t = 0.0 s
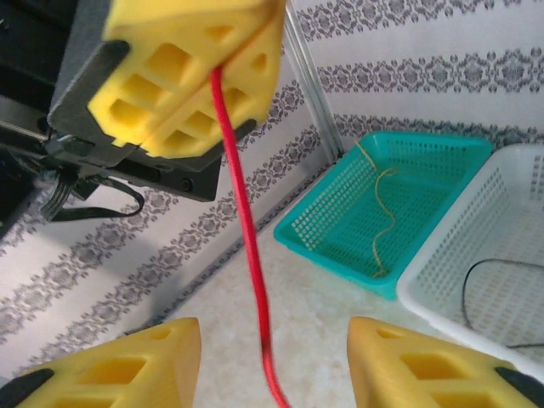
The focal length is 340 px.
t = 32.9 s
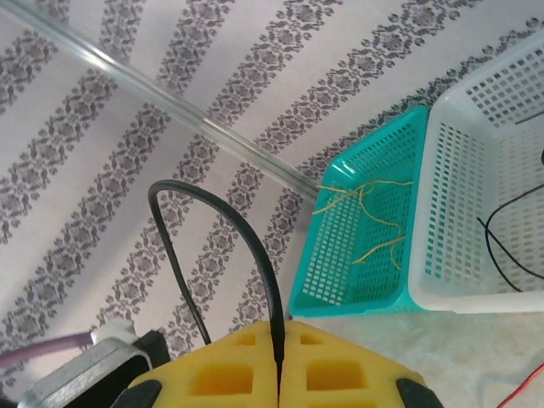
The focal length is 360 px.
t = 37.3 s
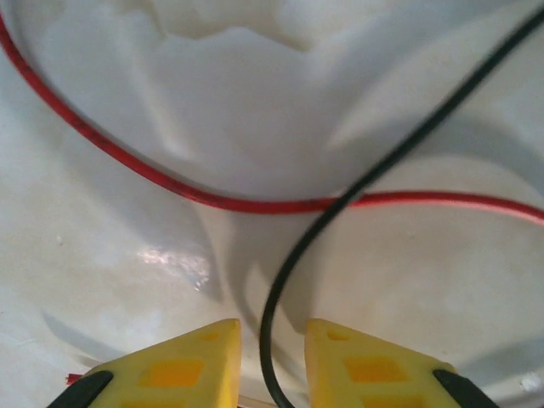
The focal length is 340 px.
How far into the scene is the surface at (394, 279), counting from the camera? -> 87 millimetres
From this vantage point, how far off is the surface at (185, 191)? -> 88 millimetres
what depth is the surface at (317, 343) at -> 79 millimetres
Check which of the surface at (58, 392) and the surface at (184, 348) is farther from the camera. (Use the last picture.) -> the surface at (58, 392)
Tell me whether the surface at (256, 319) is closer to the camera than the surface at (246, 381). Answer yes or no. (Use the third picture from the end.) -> no
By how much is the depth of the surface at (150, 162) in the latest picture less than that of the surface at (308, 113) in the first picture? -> 815 millimetres
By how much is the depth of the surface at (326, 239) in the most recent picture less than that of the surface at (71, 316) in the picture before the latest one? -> 580 millimetres
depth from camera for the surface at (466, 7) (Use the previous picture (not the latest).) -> 487 millimetres
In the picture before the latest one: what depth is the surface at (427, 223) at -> 459 millimetres
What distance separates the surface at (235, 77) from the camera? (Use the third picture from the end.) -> 88 millimetres
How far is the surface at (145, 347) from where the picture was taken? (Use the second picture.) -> 152 millimetres
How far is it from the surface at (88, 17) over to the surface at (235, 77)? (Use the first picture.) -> 39 millimetres
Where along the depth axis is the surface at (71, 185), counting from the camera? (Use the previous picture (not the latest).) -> 721 millimetres
